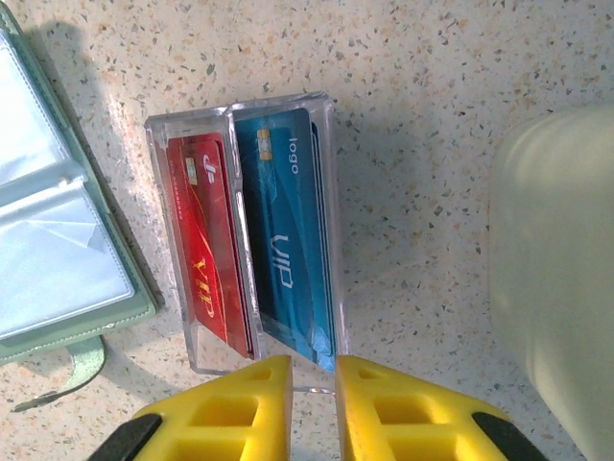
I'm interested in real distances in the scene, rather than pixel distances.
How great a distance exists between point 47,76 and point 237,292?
13.8 cm

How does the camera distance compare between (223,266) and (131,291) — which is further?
(131,291)

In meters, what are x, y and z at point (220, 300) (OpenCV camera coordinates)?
(-0.037, 0.028, 0.157)

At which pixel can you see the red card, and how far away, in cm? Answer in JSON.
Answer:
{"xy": [213, 245], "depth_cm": 15.0}

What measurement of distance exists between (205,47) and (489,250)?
0.16m

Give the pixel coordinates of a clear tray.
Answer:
[240,106]

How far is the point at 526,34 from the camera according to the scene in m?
0.16

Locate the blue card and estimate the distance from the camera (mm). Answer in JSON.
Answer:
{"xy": [288, 240], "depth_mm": 133}

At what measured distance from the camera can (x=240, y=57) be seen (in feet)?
0.55

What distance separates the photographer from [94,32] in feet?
0.55

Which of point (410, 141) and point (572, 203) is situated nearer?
point (572, 203)

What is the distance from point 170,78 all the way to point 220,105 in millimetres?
26

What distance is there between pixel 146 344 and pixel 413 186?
0.540ft

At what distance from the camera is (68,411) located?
22.1 centimetres

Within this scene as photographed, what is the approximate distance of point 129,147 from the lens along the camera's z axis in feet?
0.59

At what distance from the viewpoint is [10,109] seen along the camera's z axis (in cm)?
16.8

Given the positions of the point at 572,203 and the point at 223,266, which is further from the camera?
the point at 223,266

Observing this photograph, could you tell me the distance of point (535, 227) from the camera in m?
0.13

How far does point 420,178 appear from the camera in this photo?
0.17m

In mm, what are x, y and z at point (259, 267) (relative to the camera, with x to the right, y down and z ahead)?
(-20, 13, 150)
